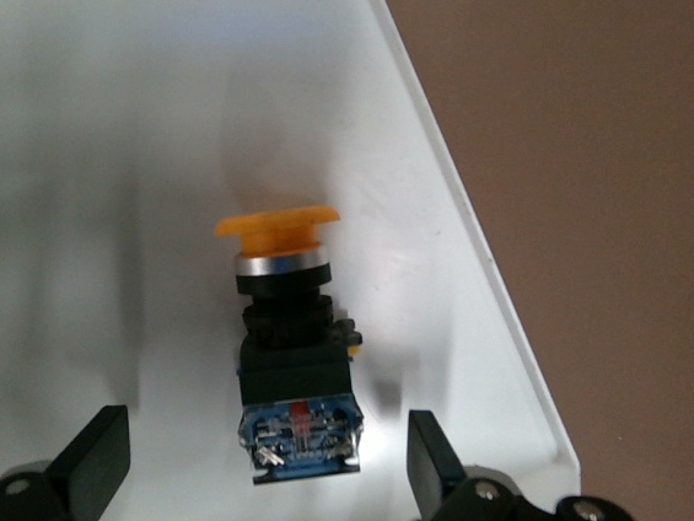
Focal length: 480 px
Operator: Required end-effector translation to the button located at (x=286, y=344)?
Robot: The three-part move needed to put the fingertips on the button located at (x=286, y=344) is 0.6 centimeters to the right, 3.3 centimeters up and 1.9 centimeters back.
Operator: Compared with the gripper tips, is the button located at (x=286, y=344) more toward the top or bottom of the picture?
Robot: The button located at (x=286, y=344) is nearer the top of the picture than the gripper tips.
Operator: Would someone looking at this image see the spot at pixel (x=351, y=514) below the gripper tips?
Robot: Yes.
